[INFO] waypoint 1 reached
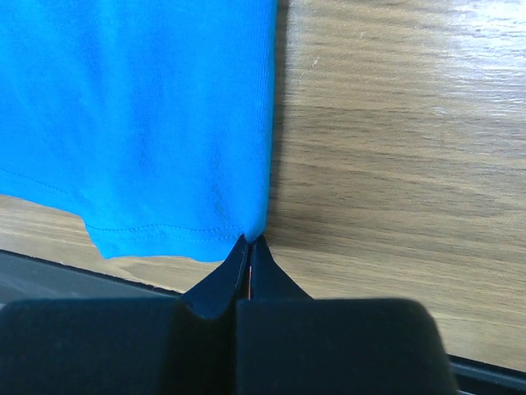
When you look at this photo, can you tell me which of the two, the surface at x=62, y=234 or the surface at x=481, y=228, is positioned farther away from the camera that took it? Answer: surface at x=62, y=234
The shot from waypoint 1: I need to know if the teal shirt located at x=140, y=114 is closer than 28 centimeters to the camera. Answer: Yes.
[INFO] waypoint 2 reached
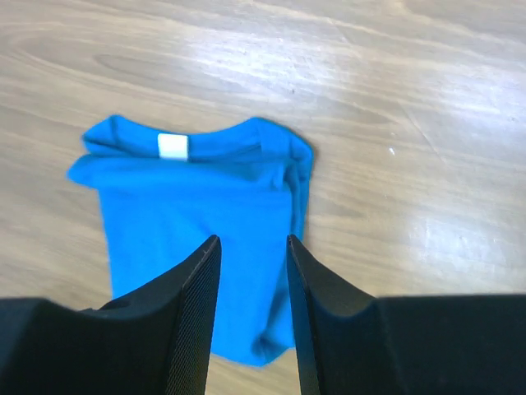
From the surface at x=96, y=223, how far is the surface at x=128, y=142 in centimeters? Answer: 11.2
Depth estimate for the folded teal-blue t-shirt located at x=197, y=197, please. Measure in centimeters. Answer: 27.9
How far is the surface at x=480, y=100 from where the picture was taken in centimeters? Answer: 20.2
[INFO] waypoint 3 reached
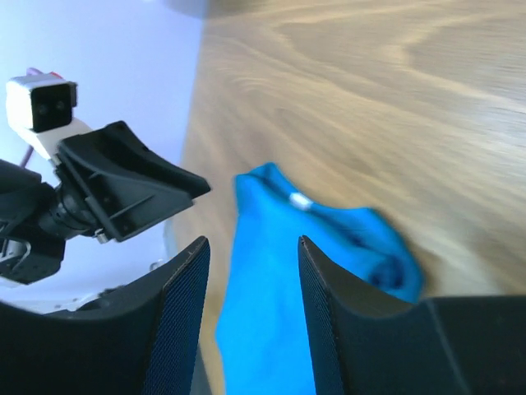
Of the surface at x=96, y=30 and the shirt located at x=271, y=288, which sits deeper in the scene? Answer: surface at x=96, y=30
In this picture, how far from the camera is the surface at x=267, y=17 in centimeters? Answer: 35.0
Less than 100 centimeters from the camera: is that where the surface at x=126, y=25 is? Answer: Yes.
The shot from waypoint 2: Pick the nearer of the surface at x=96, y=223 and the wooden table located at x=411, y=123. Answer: wooden table located at x=411, y=123
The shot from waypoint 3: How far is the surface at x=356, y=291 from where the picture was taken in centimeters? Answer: 8.3
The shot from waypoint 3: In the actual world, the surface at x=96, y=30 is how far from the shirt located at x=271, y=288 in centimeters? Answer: 61.3
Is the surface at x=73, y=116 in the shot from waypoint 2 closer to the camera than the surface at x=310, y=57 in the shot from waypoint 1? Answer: No.
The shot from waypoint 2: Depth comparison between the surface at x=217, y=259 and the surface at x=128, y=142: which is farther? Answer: surface at x=128, y=142
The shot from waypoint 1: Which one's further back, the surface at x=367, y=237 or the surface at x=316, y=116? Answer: surface at x=367, y=237
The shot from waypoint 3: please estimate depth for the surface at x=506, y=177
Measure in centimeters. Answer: 13.0
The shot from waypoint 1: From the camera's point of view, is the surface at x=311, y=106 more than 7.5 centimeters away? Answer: Yes.
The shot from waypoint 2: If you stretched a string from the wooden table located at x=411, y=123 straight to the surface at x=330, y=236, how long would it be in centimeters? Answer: 10.3
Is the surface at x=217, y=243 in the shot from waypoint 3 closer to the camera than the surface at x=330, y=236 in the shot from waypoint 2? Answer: No.
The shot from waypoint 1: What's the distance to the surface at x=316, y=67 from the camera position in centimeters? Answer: 8.8
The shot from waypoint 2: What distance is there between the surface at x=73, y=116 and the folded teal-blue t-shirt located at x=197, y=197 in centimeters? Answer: 16.0
